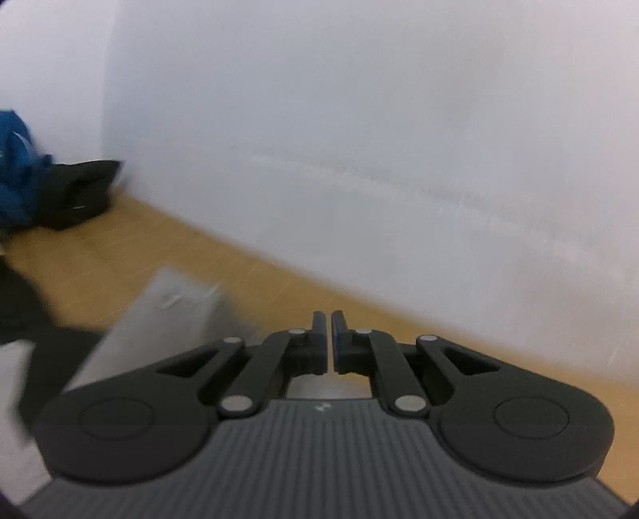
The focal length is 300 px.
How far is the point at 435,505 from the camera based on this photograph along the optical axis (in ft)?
0.11

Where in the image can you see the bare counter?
(120, 256)

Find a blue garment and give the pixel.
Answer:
[18, 172]

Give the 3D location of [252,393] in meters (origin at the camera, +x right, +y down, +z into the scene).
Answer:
(-0.017, 0.027, 0.064)

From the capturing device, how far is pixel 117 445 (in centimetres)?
4.1

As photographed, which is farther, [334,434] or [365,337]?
[365,337]

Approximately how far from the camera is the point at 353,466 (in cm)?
4.4

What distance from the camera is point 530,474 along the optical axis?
1.36 inches

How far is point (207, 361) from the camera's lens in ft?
0.28

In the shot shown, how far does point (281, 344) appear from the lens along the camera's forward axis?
9.4 cm

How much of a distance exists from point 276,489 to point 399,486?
2.0 centimetres

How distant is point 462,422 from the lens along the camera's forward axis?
2.04 inches

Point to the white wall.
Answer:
(360,120)

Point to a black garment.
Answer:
(80, 192)

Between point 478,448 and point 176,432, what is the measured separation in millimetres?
59

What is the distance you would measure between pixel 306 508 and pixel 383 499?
12mm

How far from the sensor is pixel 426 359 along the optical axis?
0.281ft

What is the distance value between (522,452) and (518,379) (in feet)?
0.09

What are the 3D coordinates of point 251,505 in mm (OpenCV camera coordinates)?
(-11, 35, 35)

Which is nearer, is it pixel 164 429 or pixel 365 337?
pixel 164 429
